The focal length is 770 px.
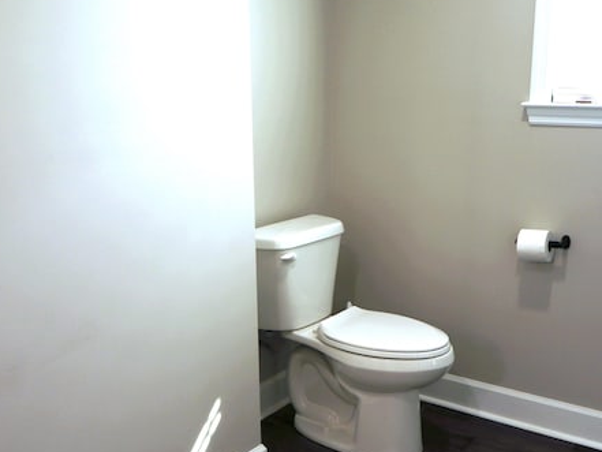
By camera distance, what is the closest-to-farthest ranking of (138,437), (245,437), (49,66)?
1. (49,66)
2. (138,437)
3. (245,437)

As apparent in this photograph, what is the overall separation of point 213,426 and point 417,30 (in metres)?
1.61

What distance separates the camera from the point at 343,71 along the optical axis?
3093 mm

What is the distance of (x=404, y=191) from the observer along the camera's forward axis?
3.03m

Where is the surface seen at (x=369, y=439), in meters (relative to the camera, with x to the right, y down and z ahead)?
(0.24, 0.74, 2.64)

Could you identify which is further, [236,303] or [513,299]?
[513,299]

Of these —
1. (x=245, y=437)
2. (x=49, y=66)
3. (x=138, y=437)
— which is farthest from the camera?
(x=245, y=437)

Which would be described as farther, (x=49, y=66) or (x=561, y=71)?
(x=561, y=71)

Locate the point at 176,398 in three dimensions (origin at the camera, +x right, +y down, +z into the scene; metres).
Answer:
(-0.35, 0.48, 2.16)

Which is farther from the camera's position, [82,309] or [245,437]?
[245,437]

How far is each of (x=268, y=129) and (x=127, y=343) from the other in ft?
3.70

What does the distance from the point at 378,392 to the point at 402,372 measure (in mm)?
155

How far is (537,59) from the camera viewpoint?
103 inches

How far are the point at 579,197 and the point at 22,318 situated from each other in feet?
6.06

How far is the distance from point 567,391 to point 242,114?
5.14ft

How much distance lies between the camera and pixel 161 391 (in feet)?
6.90

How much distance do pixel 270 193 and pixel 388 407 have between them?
896 millimetres

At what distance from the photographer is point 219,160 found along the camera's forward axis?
2.19m

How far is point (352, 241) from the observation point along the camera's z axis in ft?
10.5

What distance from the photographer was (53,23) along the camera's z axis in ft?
5.57

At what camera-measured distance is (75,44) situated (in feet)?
5.74

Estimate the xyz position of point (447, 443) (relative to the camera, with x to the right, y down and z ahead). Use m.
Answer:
(0.53, 0.79, 2.76)

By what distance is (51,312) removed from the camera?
1.78 m
